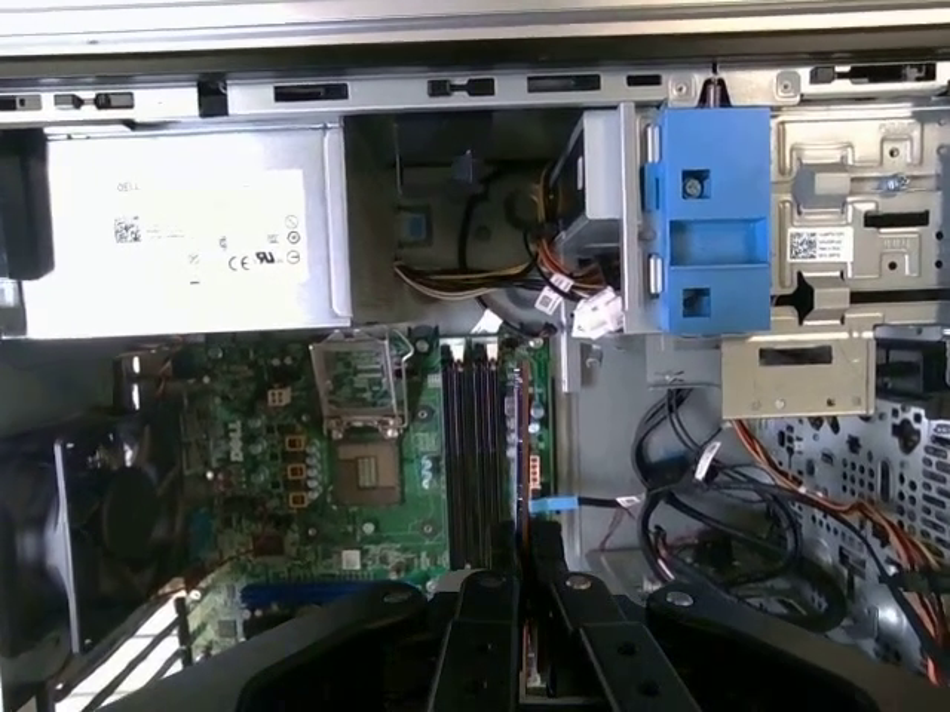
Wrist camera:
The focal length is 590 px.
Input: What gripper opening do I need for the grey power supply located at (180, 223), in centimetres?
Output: About 7.6 cm.
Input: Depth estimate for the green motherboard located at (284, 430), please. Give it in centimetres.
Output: 37.7 cm.
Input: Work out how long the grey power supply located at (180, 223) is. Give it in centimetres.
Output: 10.7 cm end to end.
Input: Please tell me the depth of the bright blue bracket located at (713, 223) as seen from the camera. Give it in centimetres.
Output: The camera is 21.9 cm from the bright blue bracket located at (713, 223).
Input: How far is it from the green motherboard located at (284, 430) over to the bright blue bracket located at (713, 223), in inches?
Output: Somewhere around 11.1 in.
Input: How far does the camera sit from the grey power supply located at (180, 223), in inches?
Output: Depth: 8.9 in.
